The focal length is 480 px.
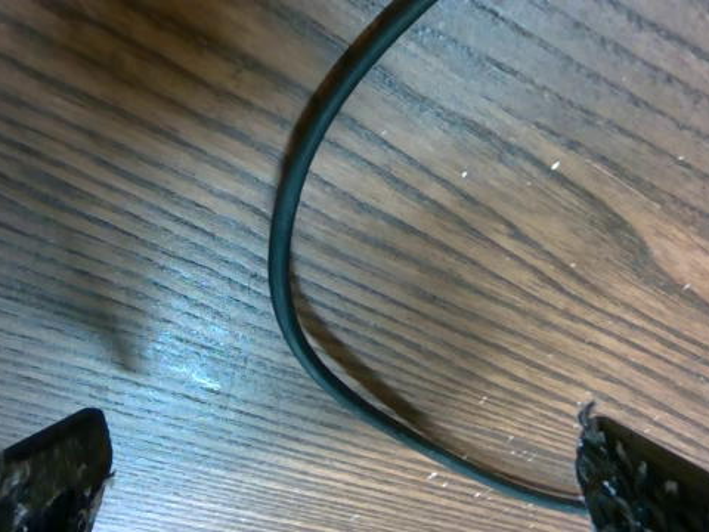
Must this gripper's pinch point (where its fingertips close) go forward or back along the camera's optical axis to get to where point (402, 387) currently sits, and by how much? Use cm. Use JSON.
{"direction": "forward", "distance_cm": 2.8}

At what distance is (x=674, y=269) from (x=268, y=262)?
0.324 feet

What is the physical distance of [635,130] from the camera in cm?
9.9

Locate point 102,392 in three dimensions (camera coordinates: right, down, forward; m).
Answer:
(-0.058, 0.029, 0.109)

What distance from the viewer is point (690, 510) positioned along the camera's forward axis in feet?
0.216

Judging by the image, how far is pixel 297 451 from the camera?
0.128 meters

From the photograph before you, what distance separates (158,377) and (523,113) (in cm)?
9.6

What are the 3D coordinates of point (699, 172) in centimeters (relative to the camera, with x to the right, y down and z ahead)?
(7.6, -2.1, 10.6)

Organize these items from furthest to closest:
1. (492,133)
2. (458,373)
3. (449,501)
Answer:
1. (449,501)
2. (458,373)
3. (492,133)

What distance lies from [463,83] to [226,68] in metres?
0.042

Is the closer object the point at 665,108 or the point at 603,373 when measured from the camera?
the point at 665,108

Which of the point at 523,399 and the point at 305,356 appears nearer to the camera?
the point at 305,356

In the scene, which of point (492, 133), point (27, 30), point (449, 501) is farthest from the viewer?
point (449, 501)

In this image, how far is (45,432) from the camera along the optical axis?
7.8 centimetres

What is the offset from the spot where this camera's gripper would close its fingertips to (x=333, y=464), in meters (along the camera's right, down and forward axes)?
(-0.004, 0.021, 0.038)

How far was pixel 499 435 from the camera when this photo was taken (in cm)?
13.8

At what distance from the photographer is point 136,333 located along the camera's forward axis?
10.3cm

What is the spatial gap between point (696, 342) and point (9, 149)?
0.550 feet

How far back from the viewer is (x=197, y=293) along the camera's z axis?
10.0cm

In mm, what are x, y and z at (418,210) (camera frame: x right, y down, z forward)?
(13, -11, 99)

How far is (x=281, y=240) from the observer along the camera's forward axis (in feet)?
0.315

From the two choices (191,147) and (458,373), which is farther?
(458,373)

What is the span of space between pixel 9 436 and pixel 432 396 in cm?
10.3

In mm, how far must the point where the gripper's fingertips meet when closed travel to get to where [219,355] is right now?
35

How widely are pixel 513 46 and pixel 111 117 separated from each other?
7.2 centimetres

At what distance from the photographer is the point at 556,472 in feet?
0.497

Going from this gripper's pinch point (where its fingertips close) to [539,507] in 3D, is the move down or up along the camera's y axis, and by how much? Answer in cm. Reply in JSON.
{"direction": "down", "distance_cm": 4.7}
